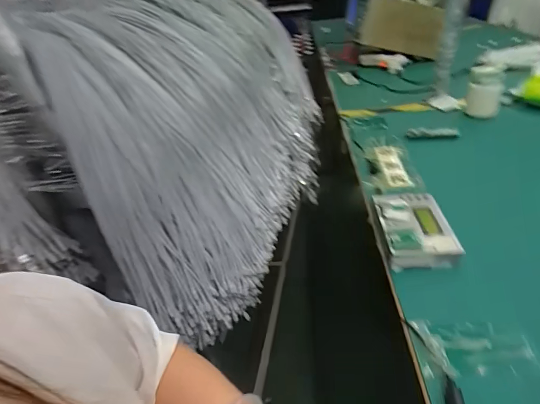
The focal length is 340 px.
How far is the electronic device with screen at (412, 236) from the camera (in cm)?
50.6
